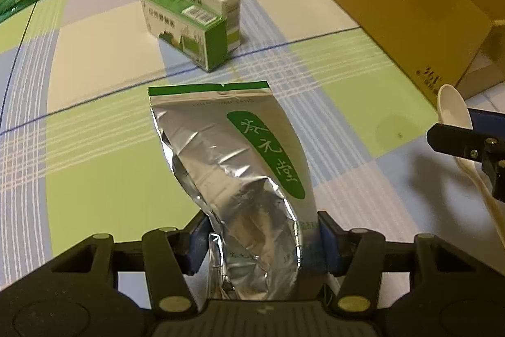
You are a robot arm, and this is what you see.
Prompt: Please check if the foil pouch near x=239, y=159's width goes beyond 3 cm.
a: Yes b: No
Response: a

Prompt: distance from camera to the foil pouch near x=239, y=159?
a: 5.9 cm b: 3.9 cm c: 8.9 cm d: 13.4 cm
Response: d

